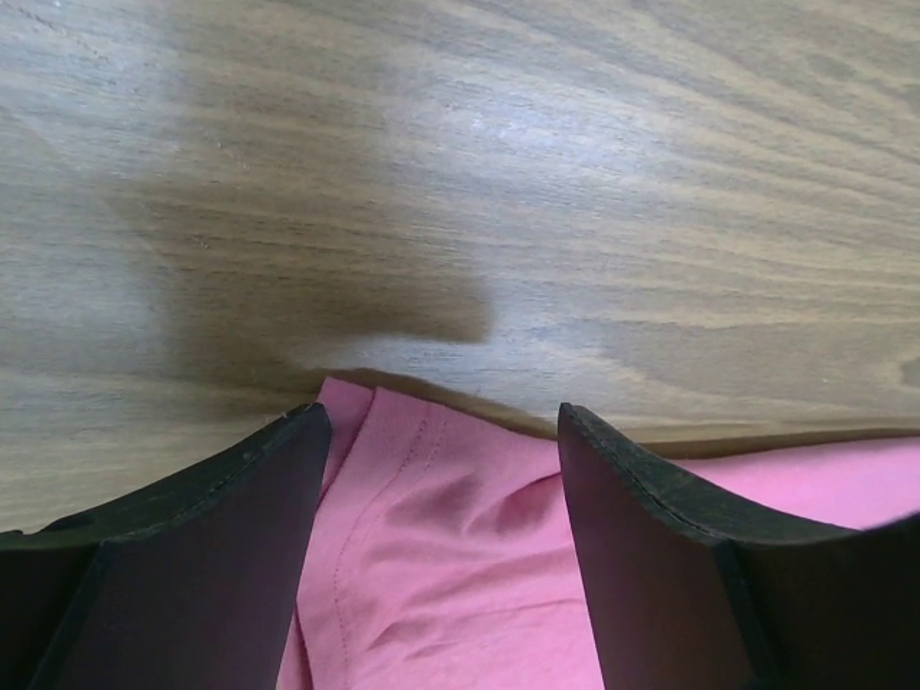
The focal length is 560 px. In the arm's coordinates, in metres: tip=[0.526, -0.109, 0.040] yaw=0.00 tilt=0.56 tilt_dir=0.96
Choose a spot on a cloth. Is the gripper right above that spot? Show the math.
Cloth: at (442, 582)
Where the gripper would land: (422, 383)
Error right in the image ≈ 0.003 m
Error up in the image ≈ -0.080 m
Image right, in the arm's axes = (cos(yaw), sin(yaw)) = (cos(0.00), sin(0.00)) = (1.000, 0.000)
Image up, in the arm's axes = (-sin(yaw), cos(yaw)) = (0.000, 1.000)
Move = error right × image right + error up × image up = 0.003 × (1.000, 0.000) + (-0.080) × (0.000, 1.000) = (0.003, -0.080) m
Goal = tip + move = (0.526, -0.109) + (0.003, -0.080) = (0.529, -0.189) m
Distance to move = √(0.003² + (-0.080)²) = 0.080 m
Lined up (within 0.02 m)? 0.080 ≥ 0.02, so no
